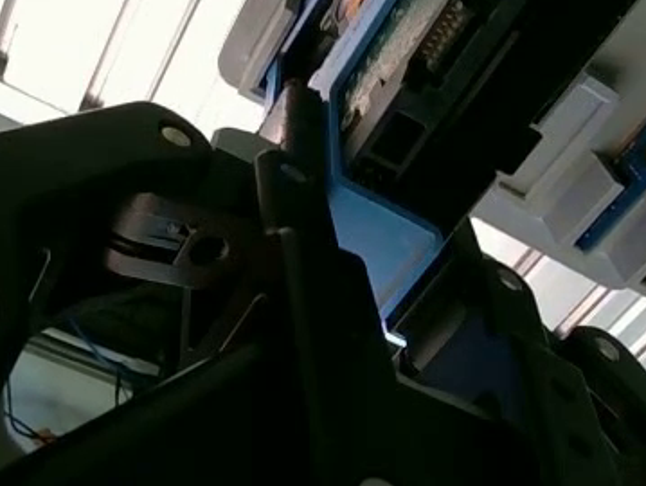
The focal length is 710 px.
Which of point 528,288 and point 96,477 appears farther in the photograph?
point 528,288

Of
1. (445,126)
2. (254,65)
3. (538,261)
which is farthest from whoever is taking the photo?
(538,261)

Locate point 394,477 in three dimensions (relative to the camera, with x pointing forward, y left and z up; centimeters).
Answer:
(6.9, -0.7, -2.2)

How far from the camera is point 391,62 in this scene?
0.417 feet

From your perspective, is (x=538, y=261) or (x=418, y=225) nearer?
(x=418, y=225)

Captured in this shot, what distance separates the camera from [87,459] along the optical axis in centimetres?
6.3

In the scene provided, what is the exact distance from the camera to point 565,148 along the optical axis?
27.6cm

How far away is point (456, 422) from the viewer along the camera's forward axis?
0.290ft

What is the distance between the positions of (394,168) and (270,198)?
0.031m

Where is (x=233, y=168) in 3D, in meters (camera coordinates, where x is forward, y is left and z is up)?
(0.114, 0.014, 0.012)

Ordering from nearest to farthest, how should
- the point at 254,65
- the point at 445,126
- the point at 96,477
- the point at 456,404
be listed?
the point at 96,477
the point at 456,404
the point at 445,126
the point at 254,65

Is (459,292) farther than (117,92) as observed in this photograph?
No

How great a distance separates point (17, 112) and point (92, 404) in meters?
1.132

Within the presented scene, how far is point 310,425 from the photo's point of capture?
70 mm

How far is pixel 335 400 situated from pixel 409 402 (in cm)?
1.5

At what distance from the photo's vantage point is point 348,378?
0.077m

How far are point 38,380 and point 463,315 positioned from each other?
1.316 metres

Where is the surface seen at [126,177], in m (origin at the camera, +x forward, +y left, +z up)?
(0.097, 0.027, 0.009)

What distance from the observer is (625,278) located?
0.296 meters

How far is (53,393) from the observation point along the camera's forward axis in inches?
51.73

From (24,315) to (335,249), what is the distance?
0.139ft

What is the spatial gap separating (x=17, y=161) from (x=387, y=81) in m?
0.065

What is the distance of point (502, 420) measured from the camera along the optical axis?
0.093 meters
